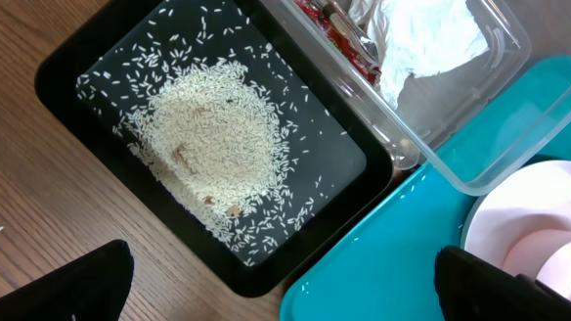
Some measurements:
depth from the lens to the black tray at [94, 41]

Approximately 27.2 centimetres

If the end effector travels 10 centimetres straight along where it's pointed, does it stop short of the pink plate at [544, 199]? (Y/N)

Y

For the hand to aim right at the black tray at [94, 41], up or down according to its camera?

Up

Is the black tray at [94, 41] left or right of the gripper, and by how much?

Left 16.5 centimetres

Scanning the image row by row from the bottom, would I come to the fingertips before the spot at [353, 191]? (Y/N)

Y

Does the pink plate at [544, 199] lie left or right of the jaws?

Right

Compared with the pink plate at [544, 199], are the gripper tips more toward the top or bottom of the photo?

Bottom

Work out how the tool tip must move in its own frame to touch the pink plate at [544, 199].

Right 27.7 centimetres, down 12.7 centimetres, forward 20.7 centimetres

